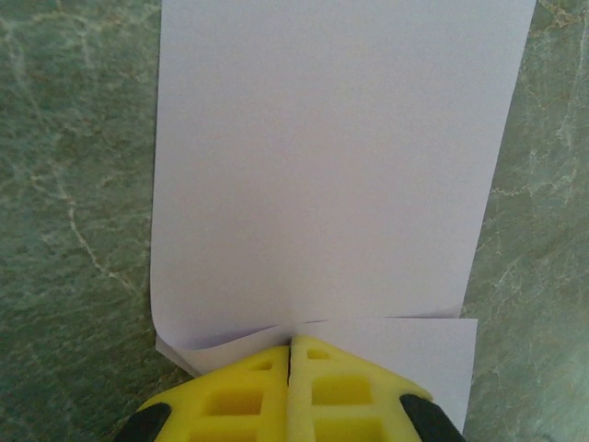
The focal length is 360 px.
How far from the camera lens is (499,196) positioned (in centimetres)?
12.4

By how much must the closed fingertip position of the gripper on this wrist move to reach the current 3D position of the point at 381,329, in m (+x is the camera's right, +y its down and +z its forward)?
(0.026, -0.003, 0.014)

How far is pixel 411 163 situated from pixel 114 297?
0.08 meters

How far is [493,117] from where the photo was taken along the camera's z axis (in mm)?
112

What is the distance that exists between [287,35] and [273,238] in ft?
0.14

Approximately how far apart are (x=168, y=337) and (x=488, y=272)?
11.4 centimetres

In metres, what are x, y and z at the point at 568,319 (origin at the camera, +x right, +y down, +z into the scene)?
(0.141, 0.049, 0.182)

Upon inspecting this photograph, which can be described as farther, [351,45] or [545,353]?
[545,353]

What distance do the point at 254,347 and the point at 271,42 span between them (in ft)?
0.22

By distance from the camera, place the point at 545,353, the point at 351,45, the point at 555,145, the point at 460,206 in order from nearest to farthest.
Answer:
the point at 351,45 → the point at 460,206 → the point at 555,145 → the point at 545,353

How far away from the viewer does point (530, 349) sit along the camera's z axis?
167 mm

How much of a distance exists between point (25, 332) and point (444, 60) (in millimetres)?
112

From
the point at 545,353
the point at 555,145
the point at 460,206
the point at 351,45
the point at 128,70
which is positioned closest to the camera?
the point at 128,70

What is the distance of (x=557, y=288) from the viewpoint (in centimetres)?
16.6

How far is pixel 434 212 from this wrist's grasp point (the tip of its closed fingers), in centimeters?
5.8

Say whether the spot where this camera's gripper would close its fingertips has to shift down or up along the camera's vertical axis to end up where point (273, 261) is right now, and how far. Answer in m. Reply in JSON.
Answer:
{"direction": "up", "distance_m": 0.026}

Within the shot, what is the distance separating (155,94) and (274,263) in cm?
4.3

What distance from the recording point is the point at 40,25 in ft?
0.17

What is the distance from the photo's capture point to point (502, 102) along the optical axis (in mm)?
113

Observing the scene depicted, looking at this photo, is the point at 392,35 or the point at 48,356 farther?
the point at 392,35

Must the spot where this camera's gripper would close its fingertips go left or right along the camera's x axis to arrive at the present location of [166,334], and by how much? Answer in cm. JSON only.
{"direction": "left", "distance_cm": 2.7}

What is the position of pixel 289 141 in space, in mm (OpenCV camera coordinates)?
(0, -17, 78)

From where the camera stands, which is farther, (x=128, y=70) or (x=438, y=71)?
(x=438, y=71)

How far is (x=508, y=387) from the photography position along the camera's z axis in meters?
0.16

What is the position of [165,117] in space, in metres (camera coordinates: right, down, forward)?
(-0.022, -0.019, 0.064)

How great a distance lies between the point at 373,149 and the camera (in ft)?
0.30

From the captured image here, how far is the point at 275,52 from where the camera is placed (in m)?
0.07
